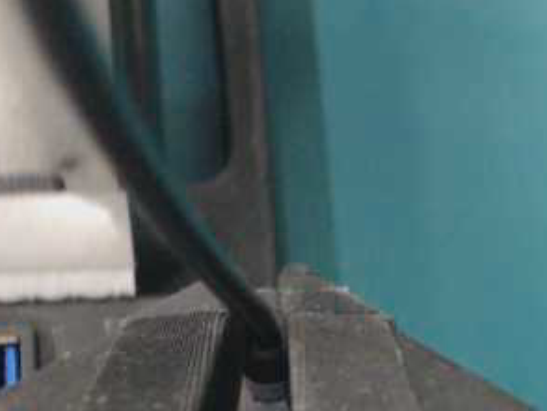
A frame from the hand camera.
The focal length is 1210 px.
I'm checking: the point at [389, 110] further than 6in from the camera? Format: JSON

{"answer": true}

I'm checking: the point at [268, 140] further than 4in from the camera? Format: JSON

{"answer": true}

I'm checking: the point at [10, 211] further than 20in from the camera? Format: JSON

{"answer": false}

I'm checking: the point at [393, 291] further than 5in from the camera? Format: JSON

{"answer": true}

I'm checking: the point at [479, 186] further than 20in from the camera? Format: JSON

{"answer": false}

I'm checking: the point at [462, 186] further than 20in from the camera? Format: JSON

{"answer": false}

